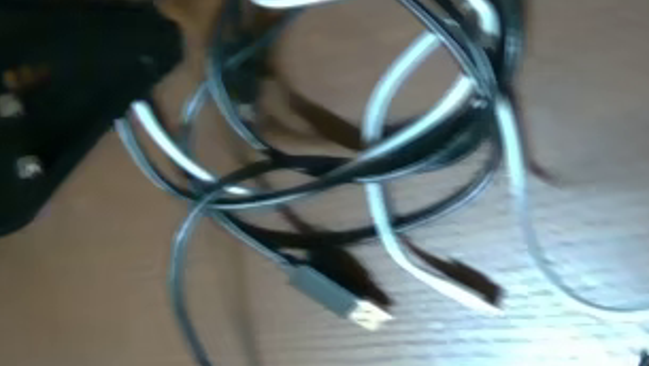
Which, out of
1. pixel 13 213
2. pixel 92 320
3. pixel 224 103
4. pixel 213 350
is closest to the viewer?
pixel 13 213

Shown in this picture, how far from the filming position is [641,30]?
8.13 inches

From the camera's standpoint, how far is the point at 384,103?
0.816ft

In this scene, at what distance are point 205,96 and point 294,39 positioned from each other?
4.7 centimetres

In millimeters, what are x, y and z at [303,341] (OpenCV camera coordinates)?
(-8, 67, 292)

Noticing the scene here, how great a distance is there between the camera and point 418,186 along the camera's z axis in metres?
0.252

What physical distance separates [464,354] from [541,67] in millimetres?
113

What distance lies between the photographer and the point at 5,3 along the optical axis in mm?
198

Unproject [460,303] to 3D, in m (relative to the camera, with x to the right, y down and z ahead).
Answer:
(0.052, 0.045, 0.257)

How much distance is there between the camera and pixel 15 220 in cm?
20.6

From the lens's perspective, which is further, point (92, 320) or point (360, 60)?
point (92, 320)

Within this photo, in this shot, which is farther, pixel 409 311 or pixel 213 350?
pixel 213 350

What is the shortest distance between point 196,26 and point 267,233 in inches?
3.39

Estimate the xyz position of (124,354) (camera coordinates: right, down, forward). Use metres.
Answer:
(-0.095, 0.082, 0.338)

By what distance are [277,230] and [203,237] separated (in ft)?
0.121

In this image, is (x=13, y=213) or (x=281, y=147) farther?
(x=281, y=147)

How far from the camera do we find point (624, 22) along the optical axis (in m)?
0.208

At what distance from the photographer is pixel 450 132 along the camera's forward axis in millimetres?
239

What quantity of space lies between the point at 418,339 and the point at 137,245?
0.438 ft

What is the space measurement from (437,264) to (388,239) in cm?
2.1

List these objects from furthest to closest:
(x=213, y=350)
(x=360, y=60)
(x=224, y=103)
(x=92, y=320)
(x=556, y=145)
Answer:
(x=92, y=320) → (x=213, y=350) → (x=224, y=103) → (x=360, y=60) → (x=556, y=145)

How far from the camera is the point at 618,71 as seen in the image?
0.212 m

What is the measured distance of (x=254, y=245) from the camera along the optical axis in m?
0.284
